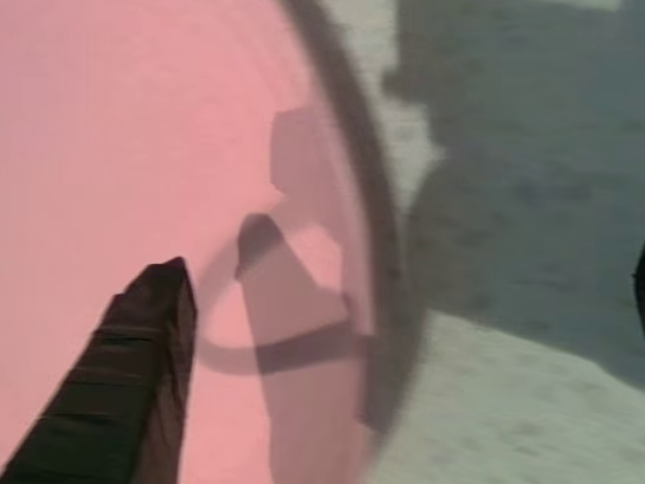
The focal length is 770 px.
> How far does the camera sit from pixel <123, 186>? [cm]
17.4 centimeters
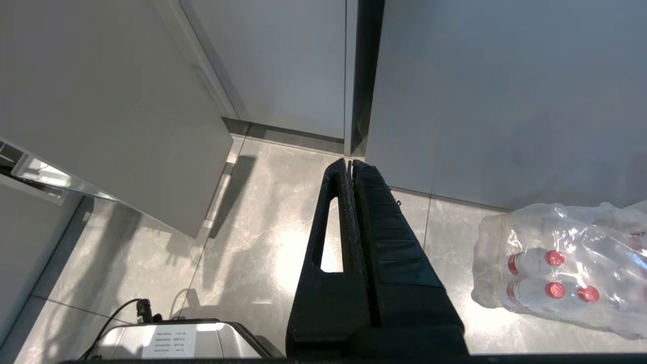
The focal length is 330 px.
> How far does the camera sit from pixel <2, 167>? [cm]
76.1 centimeters
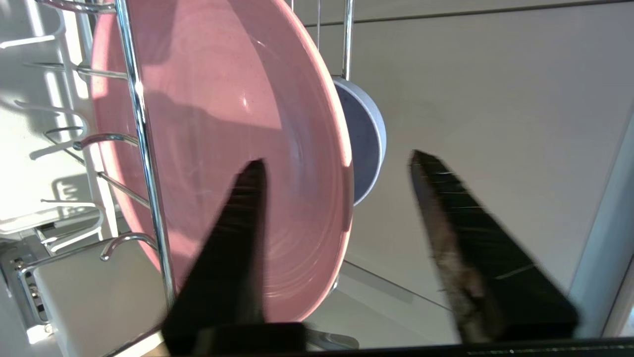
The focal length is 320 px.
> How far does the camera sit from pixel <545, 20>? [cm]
24.3 centimeters
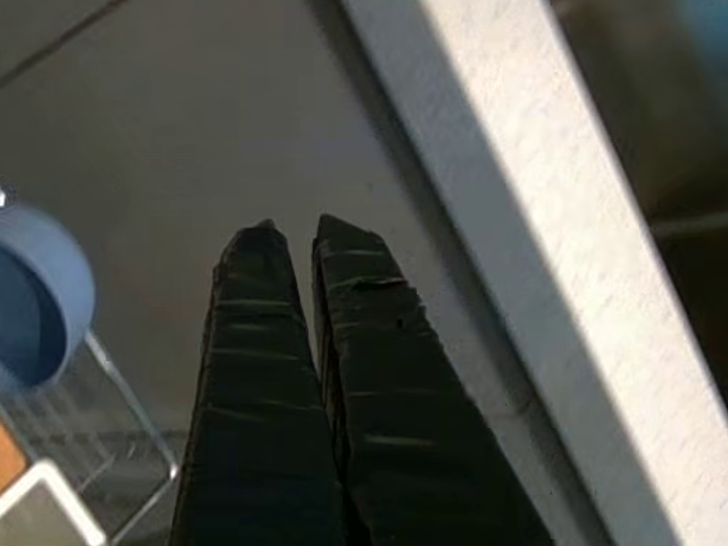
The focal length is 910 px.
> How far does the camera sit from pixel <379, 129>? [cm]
45.8 centimeters
